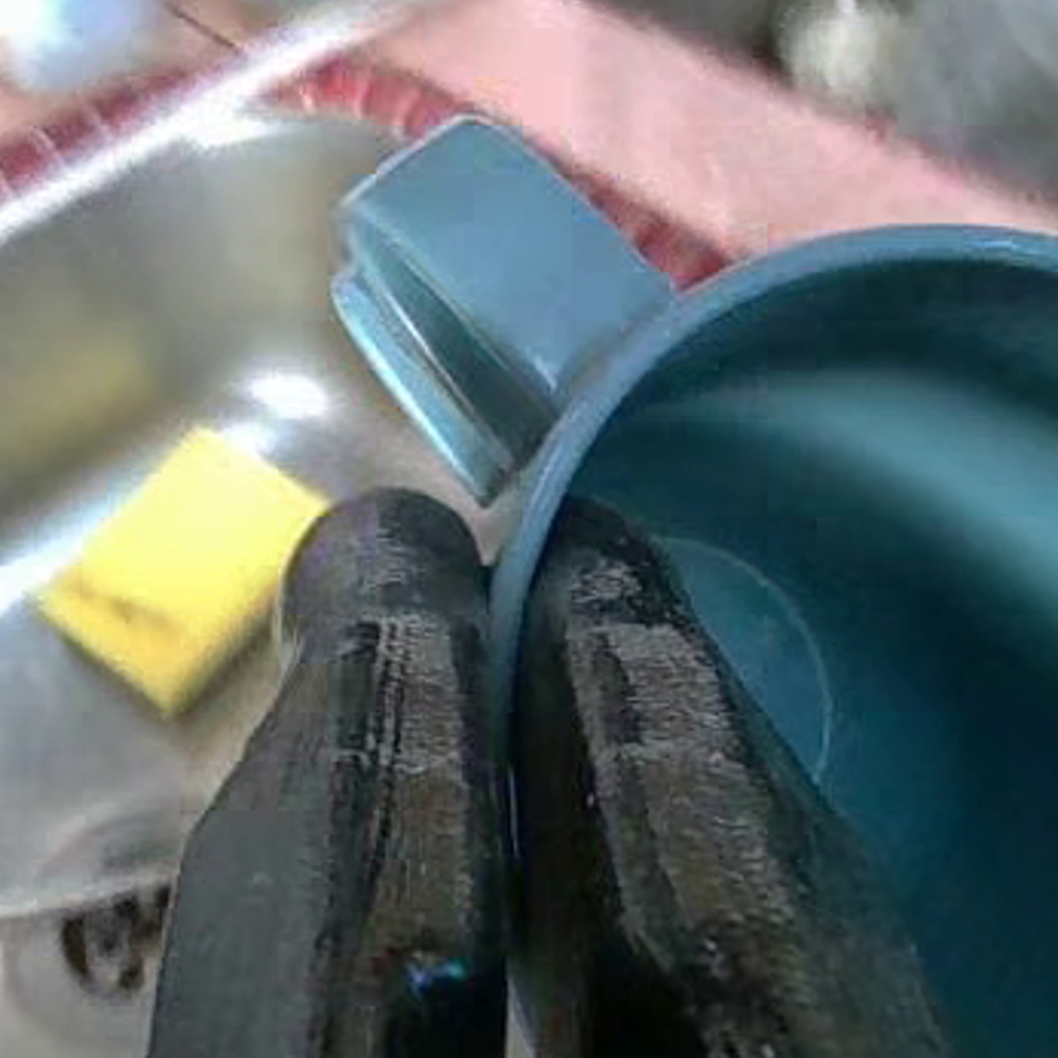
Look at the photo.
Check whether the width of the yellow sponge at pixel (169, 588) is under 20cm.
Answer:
yes
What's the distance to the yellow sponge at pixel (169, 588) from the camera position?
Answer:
Approximately 43.8cm.
